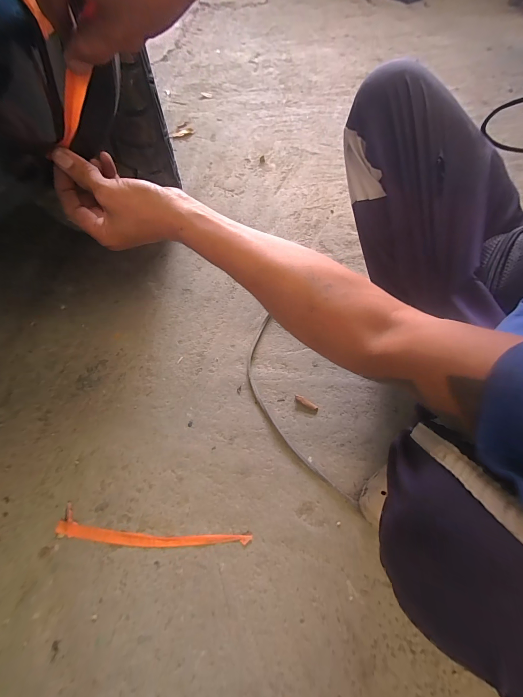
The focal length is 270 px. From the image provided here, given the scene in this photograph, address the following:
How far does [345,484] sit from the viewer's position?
0.514m

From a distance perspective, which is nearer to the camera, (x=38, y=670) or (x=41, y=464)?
(x=38, y=670)

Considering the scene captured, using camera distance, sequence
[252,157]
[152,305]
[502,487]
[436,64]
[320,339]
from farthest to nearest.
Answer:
[436,64]
[252,157]
[152,305]
[320,339]
[502,487]

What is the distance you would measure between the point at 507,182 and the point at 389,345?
37.4cm

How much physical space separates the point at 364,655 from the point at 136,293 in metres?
0.837

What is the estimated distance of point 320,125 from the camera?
1085 millimetres

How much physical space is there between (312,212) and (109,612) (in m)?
1.017

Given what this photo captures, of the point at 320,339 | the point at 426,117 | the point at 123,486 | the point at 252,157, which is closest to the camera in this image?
the point at 320,339

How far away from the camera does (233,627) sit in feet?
1.394

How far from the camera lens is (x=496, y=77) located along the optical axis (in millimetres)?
1319

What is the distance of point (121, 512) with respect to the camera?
0.483 metres

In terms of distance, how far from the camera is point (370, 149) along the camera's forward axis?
39.3 centimetres

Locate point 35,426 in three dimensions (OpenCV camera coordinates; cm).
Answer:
(-45.7, 15.8, 54.5)

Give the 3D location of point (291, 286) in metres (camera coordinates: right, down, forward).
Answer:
(0.028, -0.058, 0.255)

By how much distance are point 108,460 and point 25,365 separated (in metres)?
0.290

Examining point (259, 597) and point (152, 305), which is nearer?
point (259, 597)

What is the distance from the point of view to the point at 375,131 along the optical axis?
37.4 centimetres

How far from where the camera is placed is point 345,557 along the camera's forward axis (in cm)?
47.0

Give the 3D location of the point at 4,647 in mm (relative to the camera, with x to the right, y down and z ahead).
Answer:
(-382, 442, 403)

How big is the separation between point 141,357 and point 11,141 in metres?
0.434

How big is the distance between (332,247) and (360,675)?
877 mm

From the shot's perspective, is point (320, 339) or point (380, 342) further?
point (320, 339)

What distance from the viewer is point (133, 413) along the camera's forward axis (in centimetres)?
56.2
